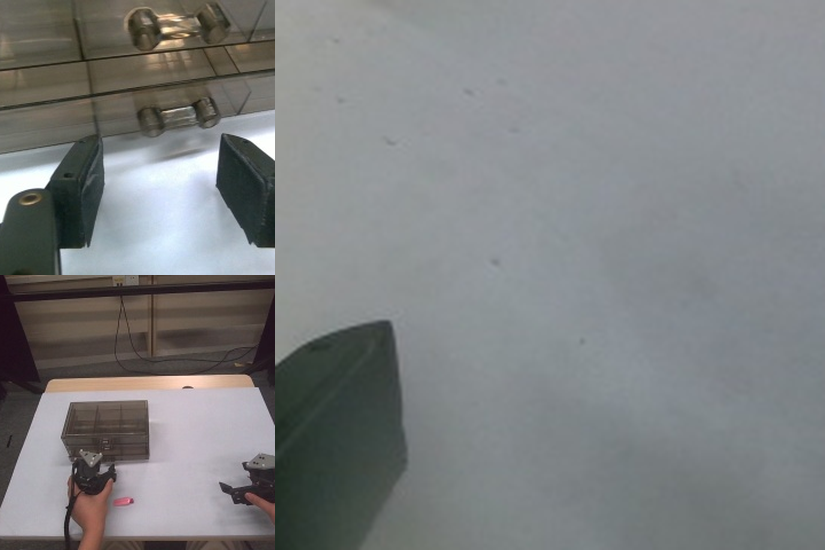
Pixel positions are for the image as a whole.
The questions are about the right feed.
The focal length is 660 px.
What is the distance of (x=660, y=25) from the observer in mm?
205

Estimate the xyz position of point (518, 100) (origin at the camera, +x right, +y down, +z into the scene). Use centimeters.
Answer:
(-0.8, -5.0, 19.4)

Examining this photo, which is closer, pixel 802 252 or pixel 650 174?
pixel 802 252

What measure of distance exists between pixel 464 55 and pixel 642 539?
0.152 metres

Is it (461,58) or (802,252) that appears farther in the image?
(461,58)

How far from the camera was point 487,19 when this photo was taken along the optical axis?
0.713ft

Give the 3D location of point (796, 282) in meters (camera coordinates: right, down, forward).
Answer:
(0.057, 0.002, 0.147)

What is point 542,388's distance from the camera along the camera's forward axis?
0.468 ft

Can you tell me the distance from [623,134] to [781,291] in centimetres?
6.3

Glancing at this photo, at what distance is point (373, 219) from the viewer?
0.177 metres

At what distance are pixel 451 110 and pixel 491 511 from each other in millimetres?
115

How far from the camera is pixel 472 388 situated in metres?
0.145

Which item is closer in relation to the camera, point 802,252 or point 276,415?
point 276,415

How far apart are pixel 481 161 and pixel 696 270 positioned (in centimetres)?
6.7

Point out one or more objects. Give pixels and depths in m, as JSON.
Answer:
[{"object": "bare bench", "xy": [726, 167], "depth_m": 0.169}]

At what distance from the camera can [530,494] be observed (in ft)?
0.427

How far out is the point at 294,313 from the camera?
0.538ft

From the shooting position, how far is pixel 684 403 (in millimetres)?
135
